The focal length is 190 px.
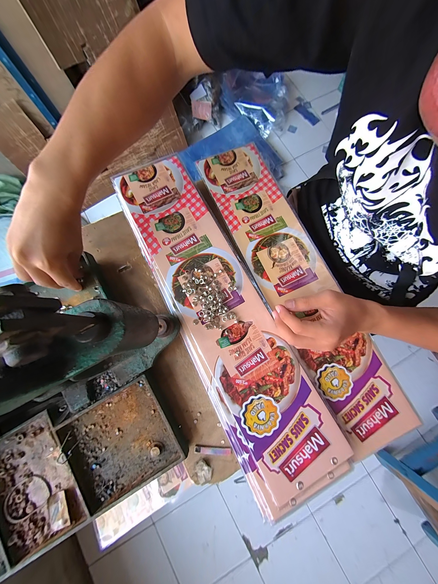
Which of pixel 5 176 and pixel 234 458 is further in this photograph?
pixel 5 176

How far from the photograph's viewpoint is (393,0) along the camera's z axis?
14.5 centimetres

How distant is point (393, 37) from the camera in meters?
0.156

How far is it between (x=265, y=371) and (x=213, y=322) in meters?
0.109

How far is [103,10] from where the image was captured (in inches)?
28.94

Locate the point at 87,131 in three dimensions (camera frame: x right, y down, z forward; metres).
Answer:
(-0.151, -0.184, 0.222)

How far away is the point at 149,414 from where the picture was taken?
0.289 meters

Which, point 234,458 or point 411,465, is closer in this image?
point 234,458

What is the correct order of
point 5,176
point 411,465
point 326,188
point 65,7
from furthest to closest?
point 5,176 → point 411,465 → point 65,7 → point 326,188

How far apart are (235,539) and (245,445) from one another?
1.177 m

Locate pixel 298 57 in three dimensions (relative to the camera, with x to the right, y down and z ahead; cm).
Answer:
(8.7, -25.8, 21.2)

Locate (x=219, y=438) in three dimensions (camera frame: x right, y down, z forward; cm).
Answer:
(0.1, 22.5, 29.5)

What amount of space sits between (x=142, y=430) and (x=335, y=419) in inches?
11.43

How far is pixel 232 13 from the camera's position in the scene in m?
0.187

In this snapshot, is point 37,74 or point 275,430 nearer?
point 275,430

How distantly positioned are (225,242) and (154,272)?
0.136m

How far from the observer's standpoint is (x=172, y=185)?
0.360m

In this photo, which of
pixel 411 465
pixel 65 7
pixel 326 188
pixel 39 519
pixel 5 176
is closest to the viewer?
pixel 39 519

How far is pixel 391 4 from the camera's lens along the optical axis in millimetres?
147

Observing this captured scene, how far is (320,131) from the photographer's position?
1305 mm

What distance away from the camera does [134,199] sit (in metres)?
0.346

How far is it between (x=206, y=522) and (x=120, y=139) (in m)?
1.555

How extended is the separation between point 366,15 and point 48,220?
362 millimetres
